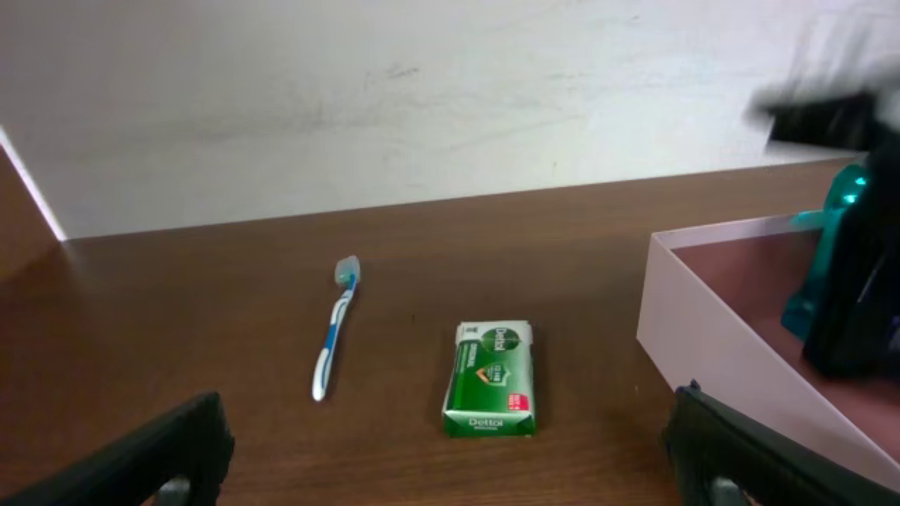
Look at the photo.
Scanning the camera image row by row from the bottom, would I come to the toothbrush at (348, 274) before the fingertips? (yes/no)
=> no
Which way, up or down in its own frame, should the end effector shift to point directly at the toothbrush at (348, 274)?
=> down
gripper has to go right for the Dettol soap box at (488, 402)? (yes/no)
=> yes
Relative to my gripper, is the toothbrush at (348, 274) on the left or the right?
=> left
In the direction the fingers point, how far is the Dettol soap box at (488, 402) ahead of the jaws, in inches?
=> 5.5 inches
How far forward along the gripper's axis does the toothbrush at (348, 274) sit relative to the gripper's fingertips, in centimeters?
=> 33.2 centimeters
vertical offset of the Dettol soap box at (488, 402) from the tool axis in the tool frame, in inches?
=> 5.2 inches down
